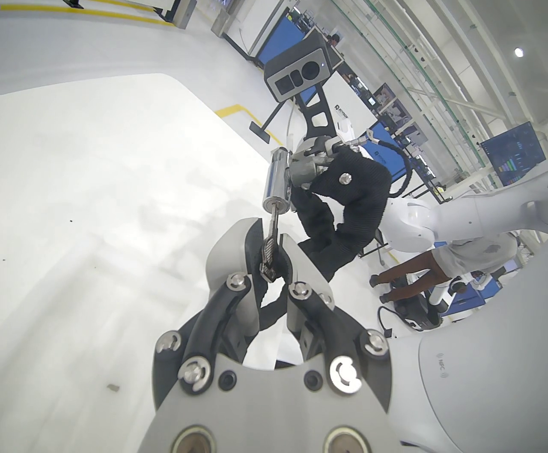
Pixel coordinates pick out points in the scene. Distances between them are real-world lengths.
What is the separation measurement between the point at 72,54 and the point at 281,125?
8.364ft

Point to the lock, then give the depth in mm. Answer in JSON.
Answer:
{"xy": [275, 180], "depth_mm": 155}

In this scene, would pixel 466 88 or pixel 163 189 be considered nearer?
pixel 163 189

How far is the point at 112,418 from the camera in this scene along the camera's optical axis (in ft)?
0.578

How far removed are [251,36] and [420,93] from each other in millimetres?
3487

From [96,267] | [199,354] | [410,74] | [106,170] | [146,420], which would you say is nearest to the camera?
[199,354]

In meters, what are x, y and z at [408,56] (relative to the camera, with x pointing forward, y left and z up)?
(3.639, -2.672, 3.414)

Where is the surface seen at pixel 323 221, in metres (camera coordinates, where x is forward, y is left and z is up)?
(0.190, -0.050, 0.012)

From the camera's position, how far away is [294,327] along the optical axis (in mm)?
91

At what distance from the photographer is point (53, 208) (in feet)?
0.801

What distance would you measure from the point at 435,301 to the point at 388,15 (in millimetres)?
4841

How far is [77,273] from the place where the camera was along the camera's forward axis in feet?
0.675

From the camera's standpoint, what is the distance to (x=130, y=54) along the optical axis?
171.8 centimetres

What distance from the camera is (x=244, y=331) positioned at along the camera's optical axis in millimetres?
95

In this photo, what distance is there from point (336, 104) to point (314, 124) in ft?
14.025

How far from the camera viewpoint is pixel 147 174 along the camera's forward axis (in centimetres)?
36.0

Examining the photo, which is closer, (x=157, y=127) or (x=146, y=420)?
(x=146, y=420)

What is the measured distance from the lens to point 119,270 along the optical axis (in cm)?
23.4
